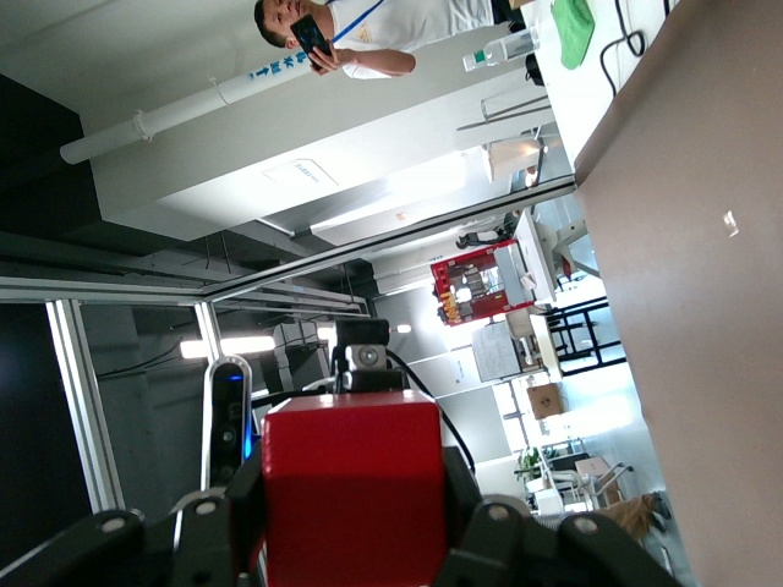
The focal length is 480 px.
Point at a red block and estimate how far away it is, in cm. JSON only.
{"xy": [351, 459], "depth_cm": 13.3}
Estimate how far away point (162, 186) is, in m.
3.10
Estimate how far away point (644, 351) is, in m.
1.13
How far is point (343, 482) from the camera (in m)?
0.13
